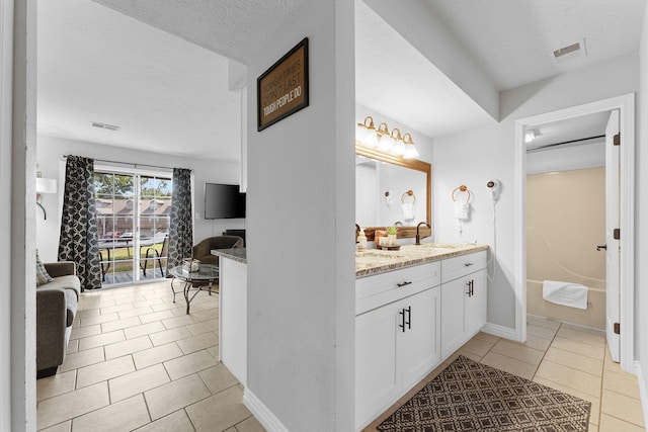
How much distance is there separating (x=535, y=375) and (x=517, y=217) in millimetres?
1309

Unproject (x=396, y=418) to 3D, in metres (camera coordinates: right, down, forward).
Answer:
(0.41, 1.15, 1.59)

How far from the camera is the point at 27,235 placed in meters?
0.77

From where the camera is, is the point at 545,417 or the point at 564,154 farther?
the point at 564,154

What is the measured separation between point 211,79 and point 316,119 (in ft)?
6.09

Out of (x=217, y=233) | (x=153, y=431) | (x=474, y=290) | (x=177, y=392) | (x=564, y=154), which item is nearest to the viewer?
(x=153, y=431)

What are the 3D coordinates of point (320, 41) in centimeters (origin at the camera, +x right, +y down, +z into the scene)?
(-2, -75, 120)

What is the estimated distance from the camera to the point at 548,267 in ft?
11.4

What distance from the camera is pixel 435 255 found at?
6.45 feet

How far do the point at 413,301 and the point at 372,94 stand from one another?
1.56m

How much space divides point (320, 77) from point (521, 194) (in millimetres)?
2344

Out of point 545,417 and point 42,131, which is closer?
point 545,417

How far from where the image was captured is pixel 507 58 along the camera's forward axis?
221 centimetres

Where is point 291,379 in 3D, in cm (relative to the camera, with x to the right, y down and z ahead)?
(-16, 80, 137)

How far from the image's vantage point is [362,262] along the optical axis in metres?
1.65

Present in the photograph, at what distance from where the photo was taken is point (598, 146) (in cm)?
326

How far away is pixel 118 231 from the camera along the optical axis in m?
4.92

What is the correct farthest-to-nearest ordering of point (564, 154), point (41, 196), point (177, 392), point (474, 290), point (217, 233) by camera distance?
point (217, 233) > point (41, 196) > point (564, 154) > point (474, 290) > point (177, 392)

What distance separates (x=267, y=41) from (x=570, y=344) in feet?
11.3

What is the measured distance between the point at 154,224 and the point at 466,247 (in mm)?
5273

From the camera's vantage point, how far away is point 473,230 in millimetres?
2920

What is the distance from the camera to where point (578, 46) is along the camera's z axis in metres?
2.02

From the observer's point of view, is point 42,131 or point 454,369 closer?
point 454,369
